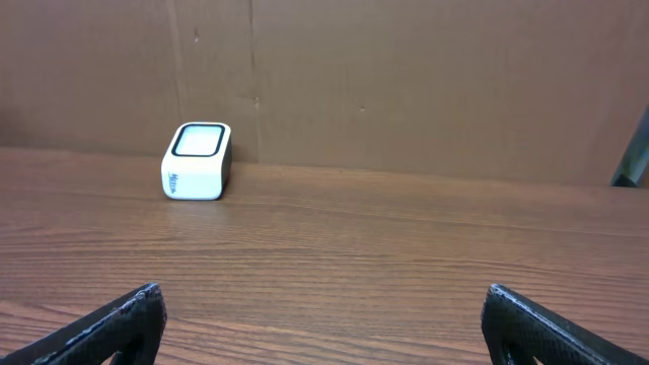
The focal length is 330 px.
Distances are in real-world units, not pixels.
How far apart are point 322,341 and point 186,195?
319mm

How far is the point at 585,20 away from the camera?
50.4 centimetres

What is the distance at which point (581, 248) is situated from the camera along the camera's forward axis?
0.43 metres

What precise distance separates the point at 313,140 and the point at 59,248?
16.33 inches

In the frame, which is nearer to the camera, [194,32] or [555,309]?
[555,309]

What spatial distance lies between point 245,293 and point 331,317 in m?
0.09

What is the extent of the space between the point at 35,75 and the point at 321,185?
58.2 cm

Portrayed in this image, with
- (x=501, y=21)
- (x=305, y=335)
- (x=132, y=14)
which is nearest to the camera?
(x=305, y=335)

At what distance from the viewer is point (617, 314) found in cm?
33.3

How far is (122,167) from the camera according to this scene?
0.61 m

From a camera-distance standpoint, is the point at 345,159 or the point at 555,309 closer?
the point at 555,309

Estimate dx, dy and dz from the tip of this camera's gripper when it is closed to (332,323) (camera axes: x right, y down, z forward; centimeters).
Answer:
(1.0, 10.0, 21.5)

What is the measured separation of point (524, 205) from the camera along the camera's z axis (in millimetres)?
537

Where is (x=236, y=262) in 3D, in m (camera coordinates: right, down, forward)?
(-0.099, 0.095, 0.384)

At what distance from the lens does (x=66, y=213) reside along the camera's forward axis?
1.513ft

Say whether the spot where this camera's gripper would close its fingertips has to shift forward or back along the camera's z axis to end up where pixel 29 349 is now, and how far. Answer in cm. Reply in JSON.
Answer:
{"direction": "back", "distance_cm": 3.5}

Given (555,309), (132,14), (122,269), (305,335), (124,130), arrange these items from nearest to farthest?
(305,335), (555,309), (122,269), (132,14), (124,130)

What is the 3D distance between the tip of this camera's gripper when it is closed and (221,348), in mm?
233

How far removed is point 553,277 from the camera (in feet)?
1.25

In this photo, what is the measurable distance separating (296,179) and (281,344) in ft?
1.09

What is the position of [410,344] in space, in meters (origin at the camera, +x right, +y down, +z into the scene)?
(0.079, 0.146, 0.292)

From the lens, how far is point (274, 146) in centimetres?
64.1

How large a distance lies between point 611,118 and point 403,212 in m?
0.42

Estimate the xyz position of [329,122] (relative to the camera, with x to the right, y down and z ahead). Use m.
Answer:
(0.014, -0.109, 0.611)

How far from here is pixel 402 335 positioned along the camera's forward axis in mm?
301

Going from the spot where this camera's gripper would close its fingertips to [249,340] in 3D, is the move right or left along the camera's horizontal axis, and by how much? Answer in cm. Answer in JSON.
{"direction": "left", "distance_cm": 6.3}

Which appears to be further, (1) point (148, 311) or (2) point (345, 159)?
(2) point (345, 159)
